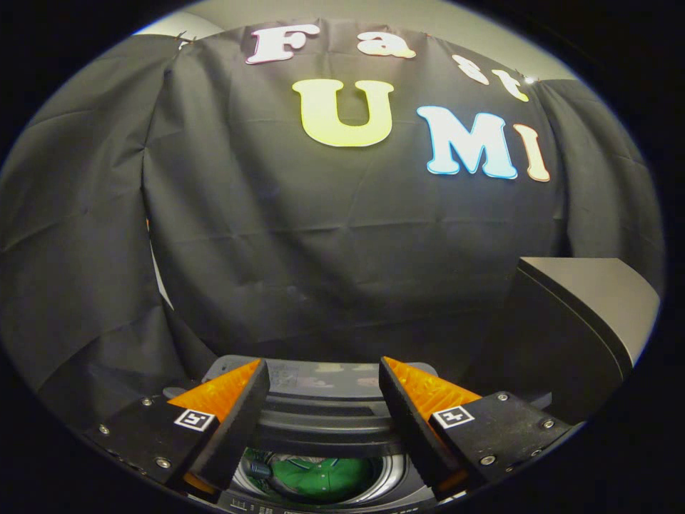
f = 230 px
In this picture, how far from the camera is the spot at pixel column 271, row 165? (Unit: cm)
Around 60.3 centimeters

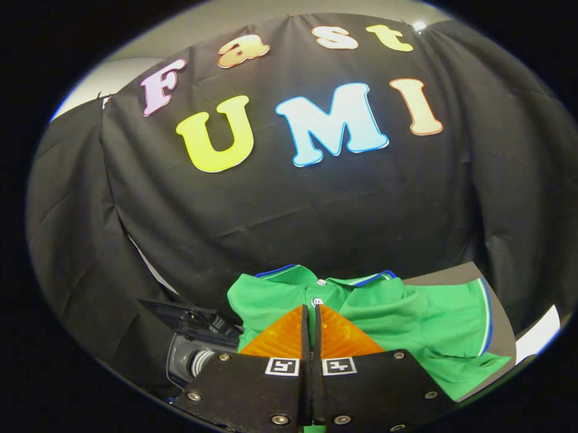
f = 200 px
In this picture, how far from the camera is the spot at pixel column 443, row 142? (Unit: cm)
Around 53.3 centimeters

